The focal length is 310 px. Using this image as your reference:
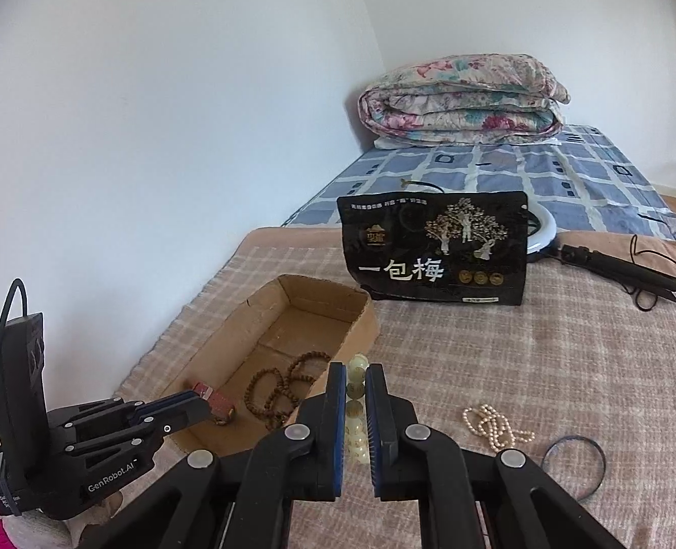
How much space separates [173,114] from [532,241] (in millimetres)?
680

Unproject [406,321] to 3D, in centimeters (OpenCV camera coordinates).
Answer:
(8.8, 6.0, 39.2)

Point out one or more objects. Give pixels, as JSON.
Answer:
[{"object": "pale green bead bracelet", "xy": [356, 368]}]

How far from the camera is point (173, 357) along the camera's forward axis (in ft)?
1.50

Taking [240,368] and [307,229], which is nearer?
[240,368]

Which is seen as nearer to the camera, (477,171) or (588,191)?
(588,191)

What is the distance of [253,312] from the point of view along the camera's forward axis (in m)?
0.43

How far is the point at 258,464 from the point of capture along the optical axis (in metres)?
0.06

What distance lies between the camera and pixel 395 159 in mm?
974

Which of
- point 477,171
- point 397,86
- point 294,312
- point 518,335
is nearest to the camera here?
point 518,335

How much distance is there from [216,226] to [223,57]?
1.341ft

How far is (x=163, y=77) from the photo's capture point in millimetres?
454

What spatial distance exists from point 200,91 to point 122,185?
0.879 ft

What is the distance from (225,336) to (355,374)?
0.32m

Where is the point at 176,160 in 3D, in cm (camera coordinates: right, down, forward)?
(-31.8, -22.6, 52.7)

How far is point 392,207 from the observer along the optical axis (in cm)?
36.8

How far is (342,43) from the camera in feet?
3.16

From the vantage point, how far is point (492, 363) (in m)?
0.30
